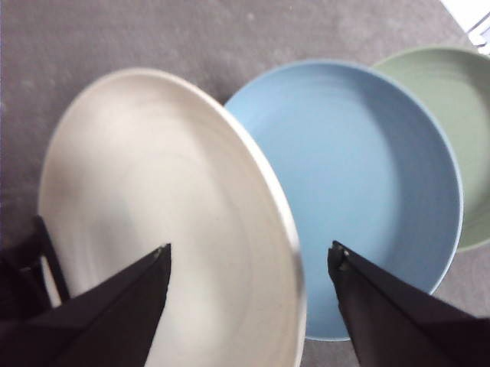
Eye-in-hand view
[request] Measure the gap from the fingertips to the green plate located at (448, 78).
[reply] 30.4 cm
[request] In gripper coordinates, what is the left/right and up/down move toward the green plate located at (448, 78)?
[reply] right by 18.9 cm; up by 5.0 cm
